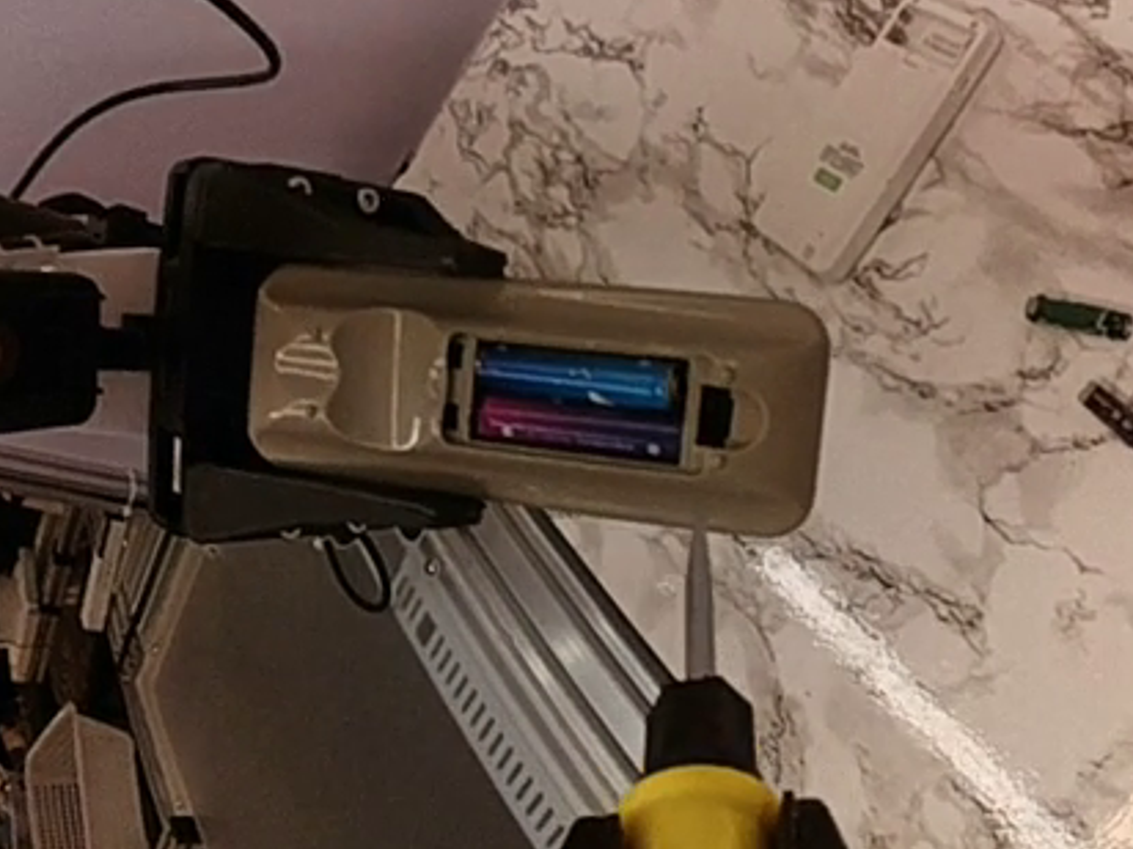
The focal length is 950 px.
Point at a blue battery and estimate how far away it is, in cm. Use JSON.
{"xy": [510, 369], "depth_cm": 19.3}
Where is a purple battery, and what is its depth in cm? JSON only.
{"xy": [529, 424], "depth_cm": 19.3}
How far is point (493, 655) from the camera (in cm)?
51.2
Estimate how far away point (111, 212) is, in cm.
30.6
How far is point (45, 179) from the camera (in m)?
0.59
